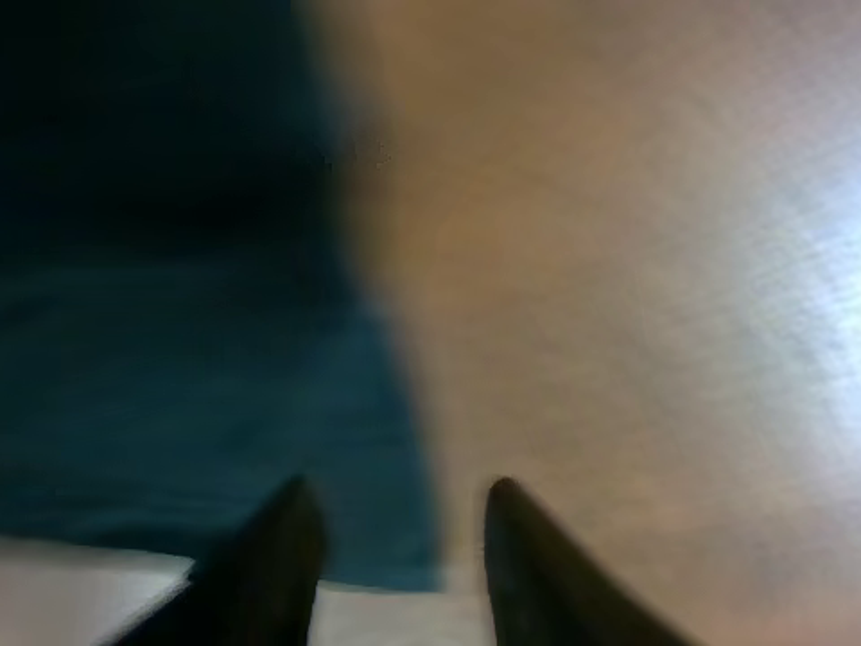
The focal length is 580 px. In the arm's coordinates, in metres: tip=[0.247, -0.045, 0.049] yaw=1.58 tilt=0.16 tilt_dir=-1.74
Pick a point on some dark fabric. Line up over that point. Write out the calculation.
Dark fabric: at (112, 352)
Where the gripper would land: (439, 362)
Offset right in the picture ~ -0.096 m
Offset up in the picture ~ -0.006 m
Picture right, in the arm's axes = (cos(yaw), sin(yaw)) = (cos(1.58), sin(1.58)) = (-0.009, 1.000)
Picture up, in the arm's axes = (-sin(yaw), cos(yaw)) = (-1.000, -0.009)
Move = offset right * picture right + offset up * picture up = -0.096 * (-0.009, 1.000) + (-0.006) * (-1.000, -0.009) = (0.007, -0.096) m
Target = tip + move = (0.247, -0.045) + (0.007, -0.096) = (0.254, -0.141) m
Distance to move = sqrt(0.007**2 + (-0.096)**2) = 0.096 m
Lined up before the move (within 0.02 m)? 0.096 >= 0.02, so no
